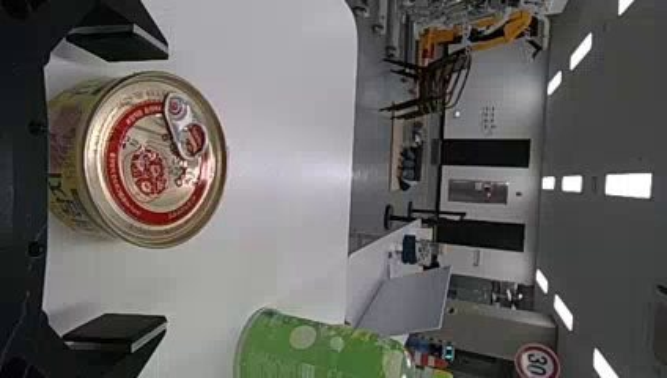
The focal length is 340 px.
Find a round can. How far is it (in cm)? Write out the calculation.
Position in the image: (136, 192)
Endpoints: (137, 74), (137, 244)
Span in the image = 244 − 74 = 170 px
Physical span ≈ 7.0 cm
Depth = focal length × physical span / span in the image = 340 × 7.0 / 170 = 14.0 cm
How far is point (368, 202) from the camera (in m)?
3.80
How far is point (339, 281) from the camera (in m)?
0.46
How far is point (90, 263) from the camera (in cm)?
15.5
